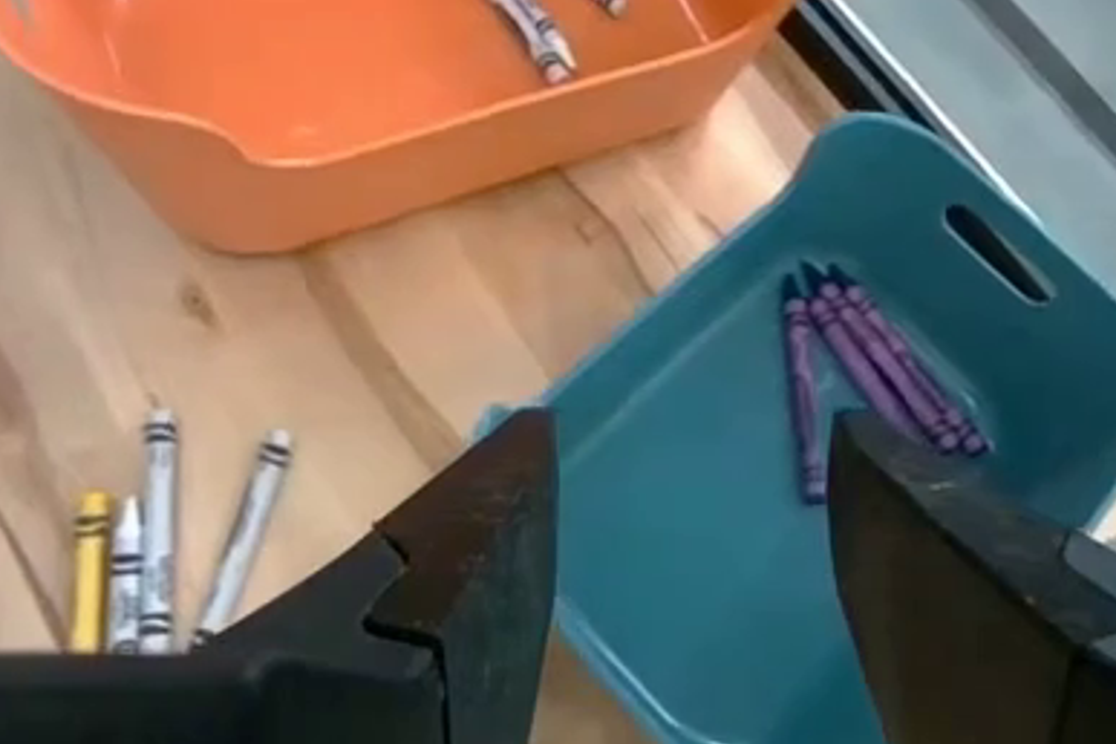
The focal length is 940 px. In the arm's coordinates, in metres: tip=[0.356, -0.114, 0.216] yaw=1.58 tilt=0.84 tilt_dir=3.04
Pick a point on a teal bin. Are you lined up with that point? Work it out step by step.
Teal bin: pixel (1004, 408)
Where the gripper would land if it went straight down: (591, 638)
Gap right in the image ≈ 0.162 m
Gap up in the image ≈ 0.094 m
Image right, in the arm's axes = (cos(yaw), sin(yaw)) = (cos(1.58), sin(1.58)) = (-0.009, 1.000)
Image up, in the arm's axes = (-sin(yaw), cos(yaw)) = (-1.000, -0.009)
Move = gap right * image right + gap up * image up = 0.162 * (-0.009, 1.000) + 0.094 * (-1.000, -0.009) = (-0.095, 0.161) m
Goal = tip + move = (0.356, -0.114) + (-0.095, 0.161) = (0.261, 0.047) m
Length of the move = sqrt((-0.095)^2 + 0.161^2) = 0.187 m
Lined up (within 0.02 m)? 0.187 >= 0.02, so no
